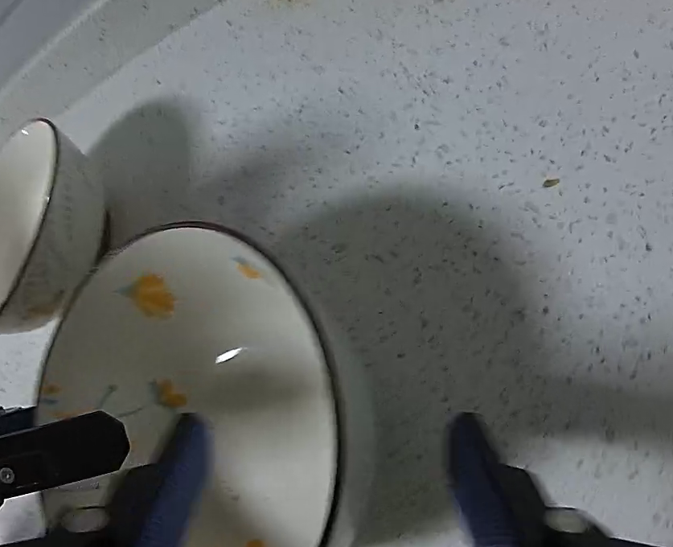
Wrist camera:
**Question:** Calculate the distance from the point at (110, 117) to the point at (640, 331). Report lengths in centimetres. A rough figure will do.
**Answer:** ~34 cm

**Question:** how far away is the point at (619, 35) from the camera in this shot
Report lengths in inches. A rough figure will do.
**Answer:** ~7 in

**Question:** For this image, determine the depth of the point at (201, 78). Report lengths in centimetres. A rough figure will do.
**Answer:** ~28 cm

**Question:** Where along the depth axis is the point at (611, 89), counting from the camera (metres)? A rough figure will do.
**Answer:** ~0.17 m

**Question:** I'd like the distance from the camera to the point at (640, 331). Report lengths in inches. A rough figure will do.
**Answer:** ~6 in

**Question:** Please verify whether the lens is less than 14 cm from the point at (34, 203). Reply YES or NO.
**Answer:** NO

